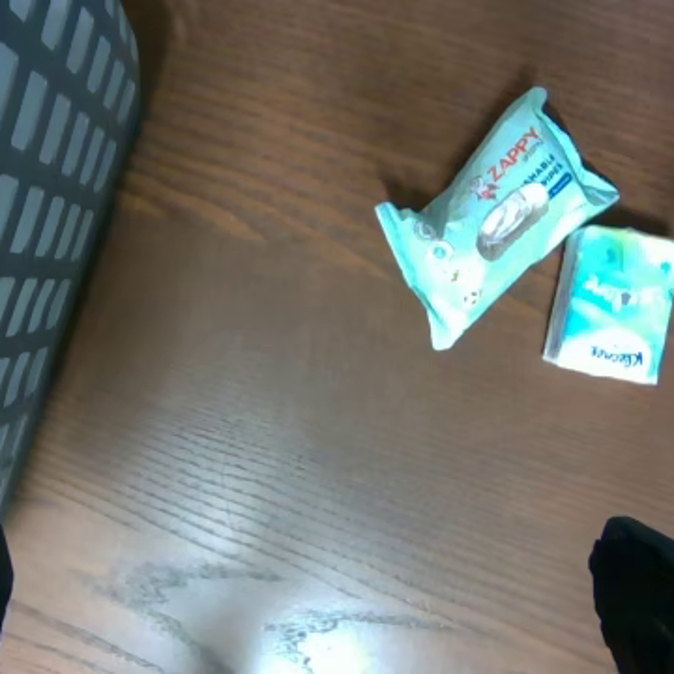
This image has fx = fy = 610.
Tool tip moves 400 mm along its heading. Still short of the packet near (521, 197) afterwards? (Y/N)
N.
Aligning with the packet near (521, 197). Lateral correction? Vertical correction?
Right: 111 mm, then up: 4 mm.
